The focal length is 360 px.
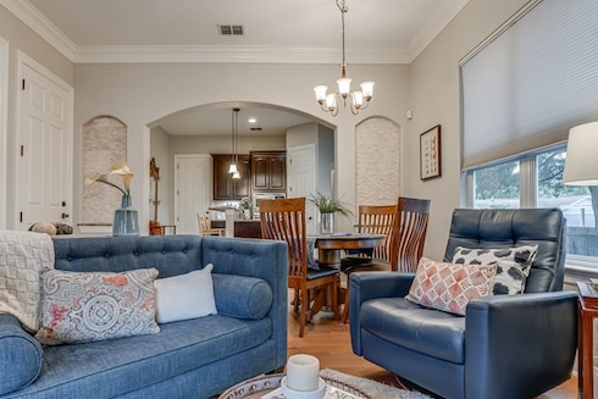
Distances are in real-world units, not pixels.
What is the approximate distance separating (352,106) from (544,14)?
2338 mm

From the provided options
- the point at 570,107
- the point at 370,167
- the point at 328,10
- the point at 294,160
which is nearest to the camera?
the point at 570,107

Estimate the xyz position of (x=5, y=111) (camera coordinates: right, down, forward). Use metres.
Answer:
(-2.82, -0.84, 3.26)

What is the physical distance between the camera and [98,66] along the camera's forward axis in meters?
4.55

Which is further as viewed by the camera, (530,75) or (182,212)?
(182,212)

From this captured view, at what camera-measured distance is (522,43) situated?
2.88 meters

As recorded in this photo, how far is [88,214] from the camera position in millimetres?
4472

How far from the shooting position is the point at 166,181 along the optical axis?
7651 millimetres

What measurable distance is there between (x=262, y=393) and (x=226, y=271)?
3.39ft

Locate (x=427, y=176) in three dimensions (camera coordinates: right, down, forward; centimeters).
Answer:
(144, -25, 434)

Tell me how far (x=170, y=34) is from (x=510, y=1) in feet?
11.2

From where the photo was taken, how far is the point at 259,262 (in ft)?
6.48

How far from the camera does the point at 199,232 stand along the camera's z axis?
7372 millimetres

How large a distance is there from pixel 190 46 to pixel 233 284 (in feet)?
12.3

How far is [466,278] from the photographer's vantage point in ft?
6.53

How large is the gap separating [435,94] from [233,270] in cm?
325

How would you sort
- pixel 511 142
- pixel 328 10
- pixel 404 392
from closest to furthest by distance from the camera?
pixel 404 392 → pixel 511 142 → pixel 328 10

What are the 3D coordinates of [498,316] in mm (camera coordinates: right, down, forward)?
(805, 482, 1556)

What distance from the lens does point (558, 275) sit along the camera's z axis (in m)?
2.03

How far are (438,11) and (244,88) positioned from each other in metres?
2.30

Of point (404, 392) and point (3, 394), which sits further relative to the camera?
point (404, 392)

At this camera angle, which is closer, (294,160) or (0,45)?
(0,45)

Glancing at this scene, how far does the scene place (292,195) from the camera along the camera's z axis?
7.44 metres
